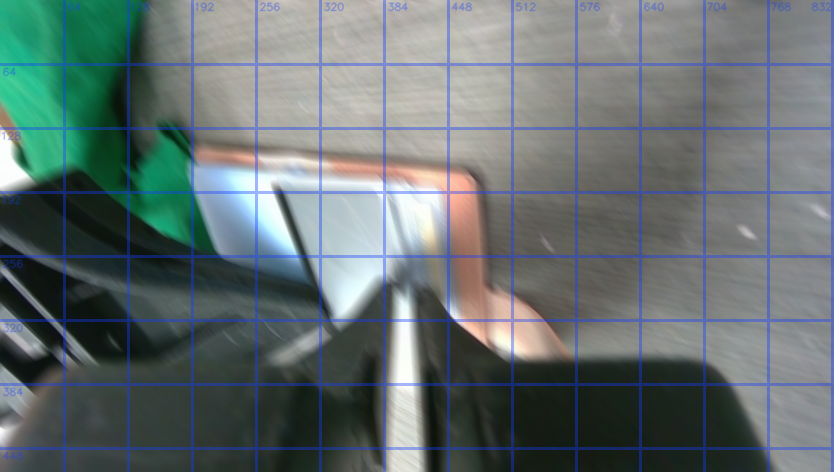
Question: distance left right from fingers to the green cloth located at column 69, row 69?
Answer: 5.9in to the left.

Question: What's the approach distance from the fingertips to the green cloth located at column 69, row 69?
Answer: 3.9in.

